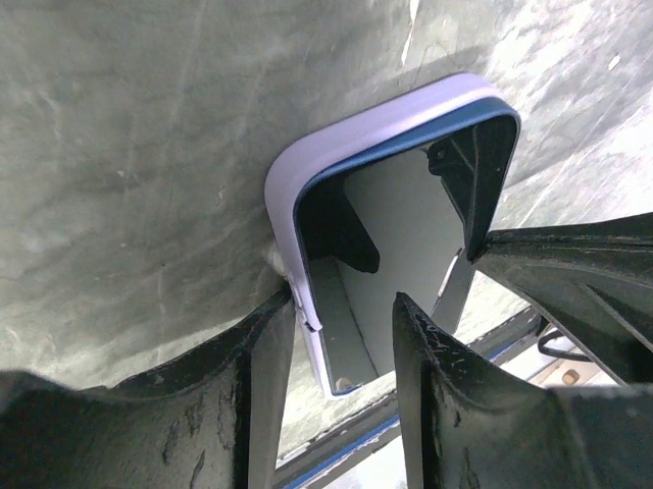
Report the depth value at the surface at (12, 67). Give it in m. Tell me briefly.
Roughly 0.070m from the viewpoint.
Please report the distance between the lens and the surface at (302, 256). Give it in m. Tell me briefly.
About 0.120m from the camera.
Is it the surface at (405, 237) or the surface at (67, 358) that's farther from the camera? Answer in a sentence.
That's the surface at (405, 237).
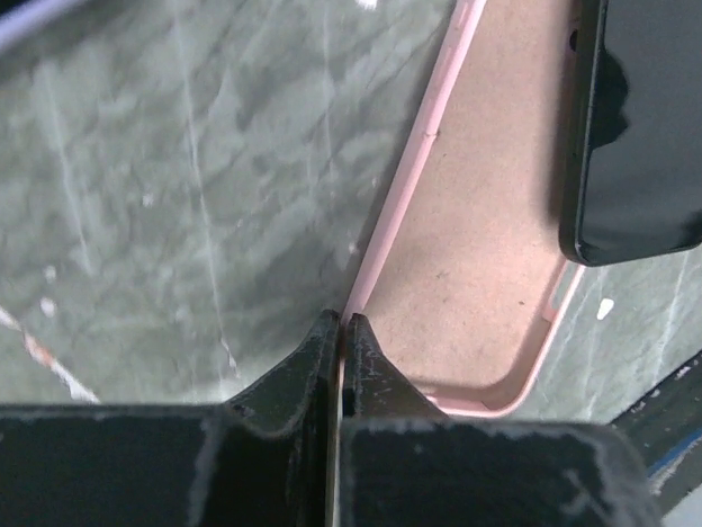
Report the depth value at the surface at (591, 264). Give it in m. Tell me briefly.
Roughly 0.174m from the viewpoint.
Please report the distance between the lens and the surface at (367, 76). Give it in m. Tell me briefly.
About 0.131m from the camera.
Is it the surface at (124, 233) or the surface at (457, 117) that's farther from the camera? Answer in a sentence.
That's the surface at (457, 117).
